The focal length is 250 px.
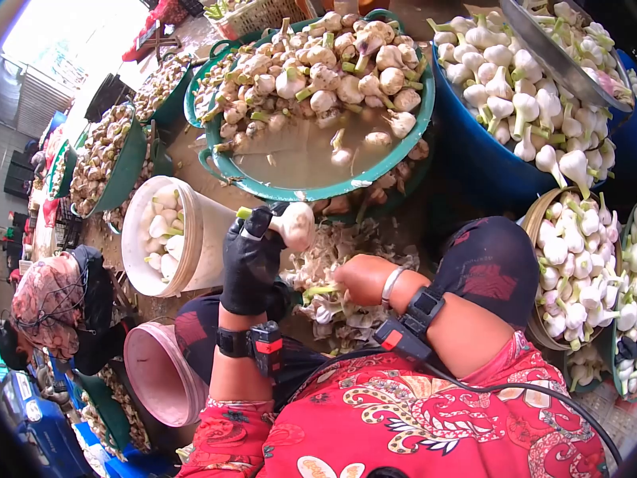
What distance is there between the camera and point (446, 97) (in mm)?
426

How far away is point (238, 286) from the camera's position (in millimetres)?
275

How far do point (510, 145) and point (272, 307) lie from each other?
640 millimetres

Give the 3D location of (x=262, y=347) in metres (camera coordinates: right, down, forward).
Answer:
(-0.065, 0.124, 0.254)

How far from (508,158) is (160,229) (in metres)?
0.855

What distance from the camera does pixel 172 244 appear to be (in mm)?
564

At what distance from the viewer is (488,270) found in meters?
0.249

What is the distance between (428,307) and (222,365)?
26.3 centimetres

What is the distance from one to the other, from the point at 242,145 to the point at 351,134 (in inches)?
9.58

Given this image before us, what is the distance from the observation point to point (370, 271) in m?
0.309

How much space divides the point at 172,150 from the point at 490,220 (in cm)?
132.5

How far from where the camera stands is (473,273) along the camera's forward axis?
26.7 cm

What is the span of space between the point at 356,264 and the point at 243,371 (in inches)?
8.13

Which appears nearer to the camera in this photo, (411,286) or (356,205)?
(411,286)

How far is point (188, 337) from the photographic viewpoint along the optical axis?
0.347 meters

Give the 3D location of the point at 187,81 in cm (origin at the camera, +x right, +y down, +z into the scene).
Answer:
(-71.1, -82.2, 95.7)

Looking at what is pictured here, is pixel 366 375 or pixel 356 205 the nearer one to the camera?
pixel 366 375

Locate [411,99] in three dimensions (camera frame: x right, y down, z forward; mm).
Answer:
(171, -259, 379)

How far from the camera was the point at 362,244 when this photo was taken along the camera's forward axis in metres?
0.677

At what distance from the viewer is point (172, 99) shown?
95.5cm
